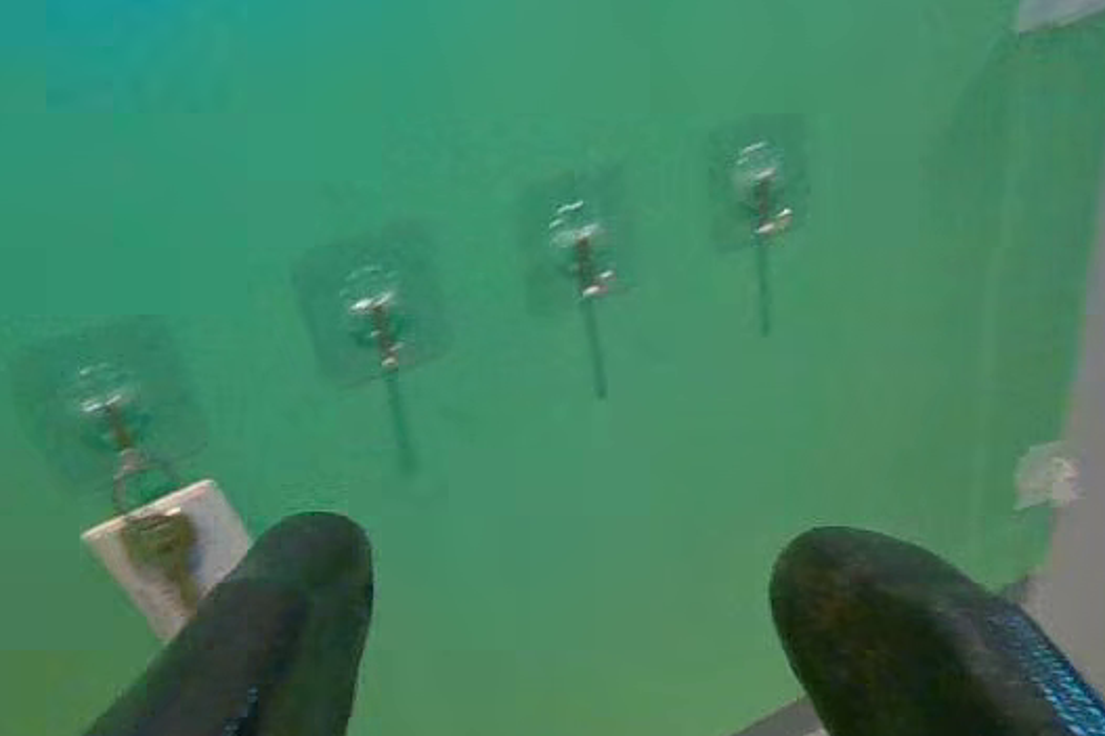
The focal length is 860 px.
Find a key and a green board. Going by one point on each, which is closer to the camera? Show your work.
Key: pixel (160, 539), depth ≈ 30.3 cm
Green board: pixel (80, 156), depth ≈ 26.0 cm
Comparison: 26.0 < 30.3
Closer: green board
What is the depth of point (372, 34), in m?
0.284
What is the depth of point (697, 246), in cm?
36.9
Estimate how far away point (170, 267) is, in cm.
28.2
